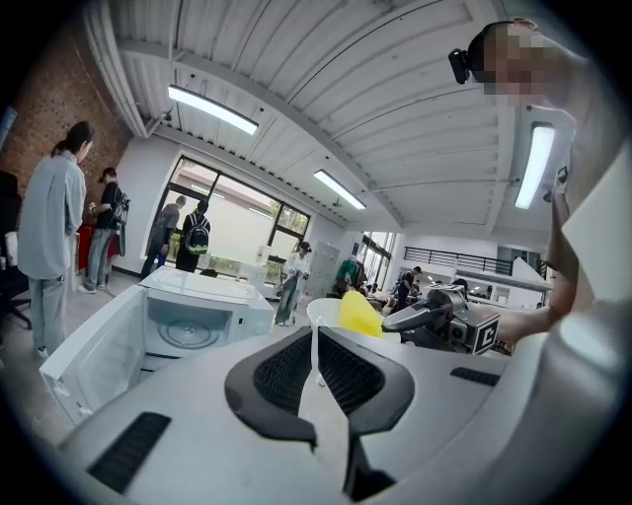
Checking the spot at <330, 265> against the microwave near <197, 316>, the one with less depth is the microwave near <197, 316>.
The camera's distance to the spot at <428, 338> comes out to 0.7 feet.
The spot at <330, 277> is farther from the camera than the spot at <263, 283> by 3.9 feet.
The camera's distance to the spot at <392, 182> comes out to 7.2 feet.
